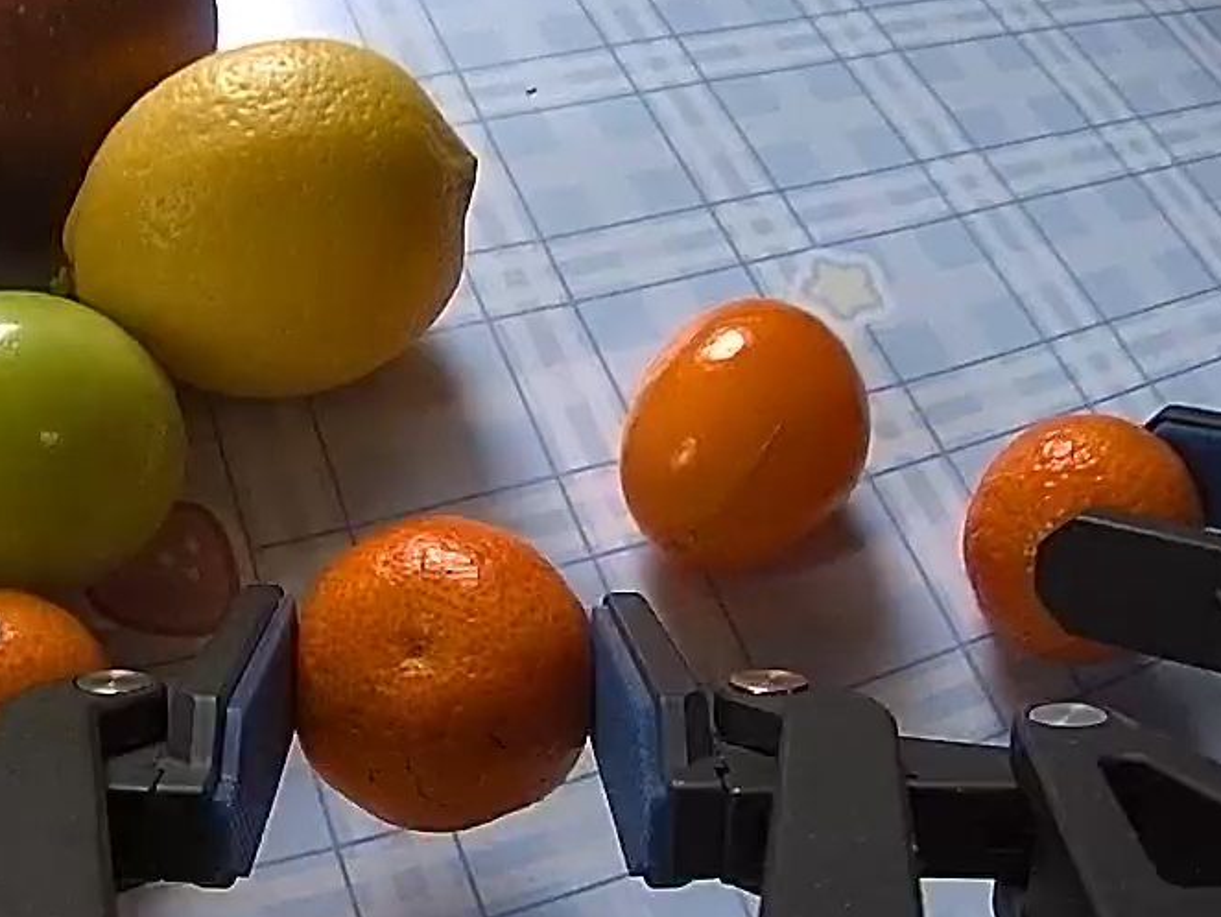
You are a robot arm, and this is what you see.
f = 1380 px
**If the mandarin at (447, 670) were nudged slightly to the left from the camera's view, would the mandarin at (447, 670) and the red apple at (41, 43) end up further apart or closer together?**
closer together

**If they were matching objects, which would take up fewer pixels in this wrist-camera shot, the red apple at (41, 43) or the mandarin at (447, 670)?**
the red apple

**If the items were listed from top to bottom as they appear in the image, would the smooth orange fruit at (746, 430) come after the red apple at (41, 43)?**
yes

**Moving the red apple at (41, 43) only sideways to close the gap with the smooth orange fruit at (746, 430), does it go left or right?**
right

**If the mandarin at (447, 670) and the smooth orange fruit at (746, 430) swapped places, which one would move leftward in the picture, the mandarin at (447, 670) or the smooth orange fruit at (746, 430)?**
the smooth orange fruit

